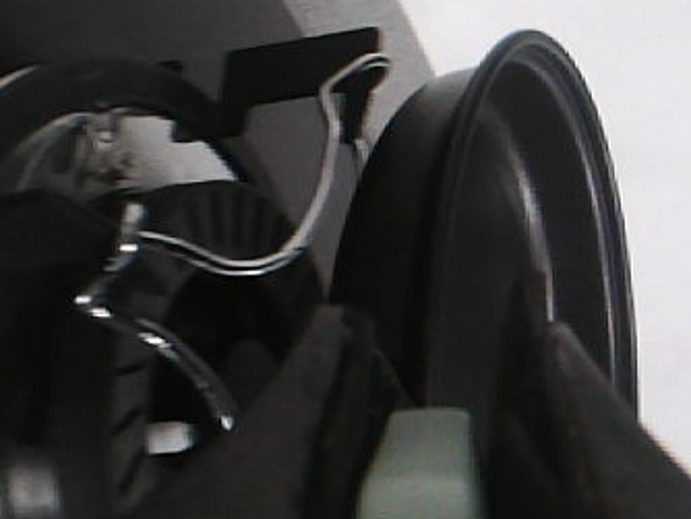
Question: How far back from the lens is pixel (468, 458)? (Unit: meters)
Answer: Somewhere near 0.104 m.

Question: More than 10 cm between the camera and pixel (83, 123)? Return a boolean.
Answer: true

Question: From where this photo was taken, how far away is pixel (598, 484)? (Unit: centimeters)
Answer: 8.2 cm, roughly.

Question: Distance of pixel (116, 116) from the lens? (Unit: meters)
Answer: Close to 0.261 m.

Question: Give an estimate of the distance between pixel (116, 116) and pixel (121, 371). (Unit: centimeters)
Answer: Looks like 7.3 cm.

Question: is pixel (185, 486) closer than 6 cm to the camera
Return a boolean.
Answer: false

